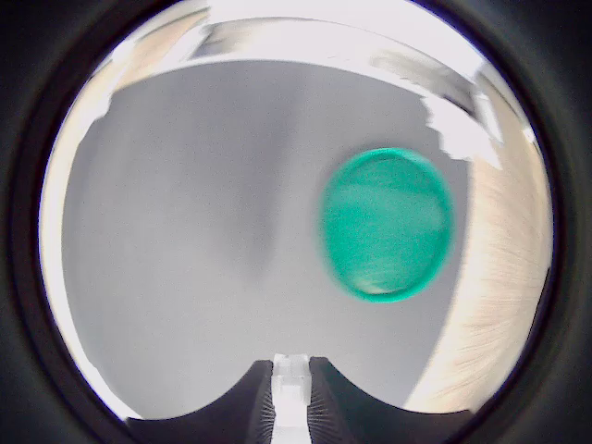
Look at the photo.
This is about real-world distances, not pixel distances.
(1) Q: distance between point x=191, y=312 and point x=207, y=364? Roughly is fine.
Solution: approximately 4 centimeters
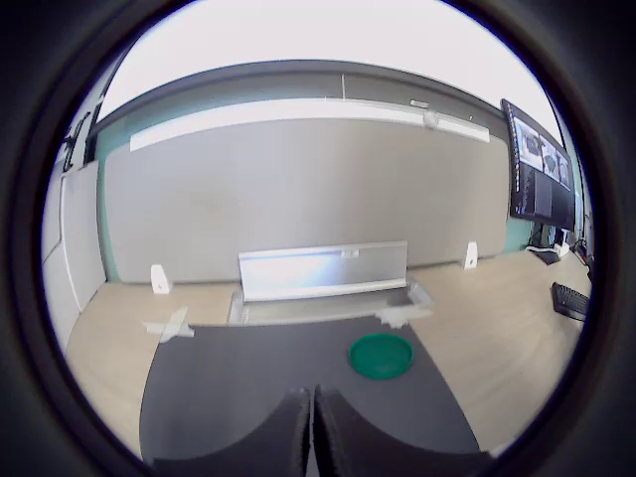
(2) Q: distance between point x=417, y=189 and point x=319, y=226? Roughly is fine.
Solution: approximately 20 centimeters
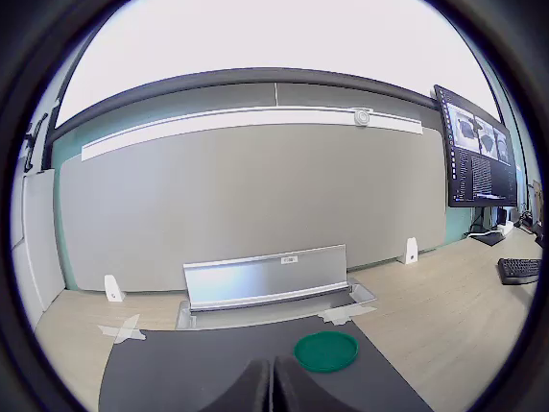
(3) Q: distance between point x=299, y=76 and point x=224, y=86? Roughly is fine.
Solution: approximately 16 centimeters
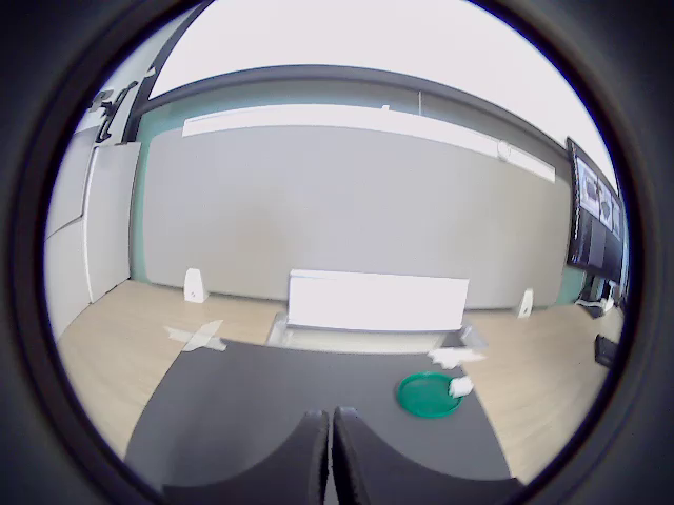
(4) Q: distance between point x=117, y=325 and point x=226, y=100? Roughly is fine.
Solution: approximately 49 centimeters
